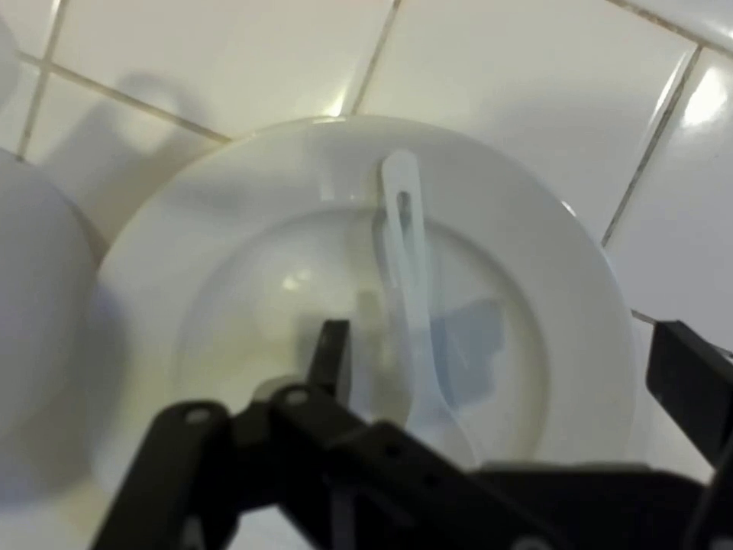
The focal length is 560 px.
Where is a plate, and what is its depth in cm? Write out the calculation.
Pixel: (241, 258)
Edge pixels: (90, 312), (614, 280)
Apparent span = sqrt((614 - 90)**2 + (312 - 280)**2) = 525 px
Physical span ~ 19.6 cm
Depth = focal length * physical span / apparent span = 560 * 19.6 / 525 = 20.9 cm
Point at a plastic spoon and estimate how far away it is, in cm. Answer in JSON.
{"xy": [435, 426], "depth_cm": 21.9}
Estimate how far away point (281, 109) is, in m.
0.21
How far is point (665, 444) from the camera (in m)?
0.24
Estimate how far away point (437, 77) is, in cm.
21.3
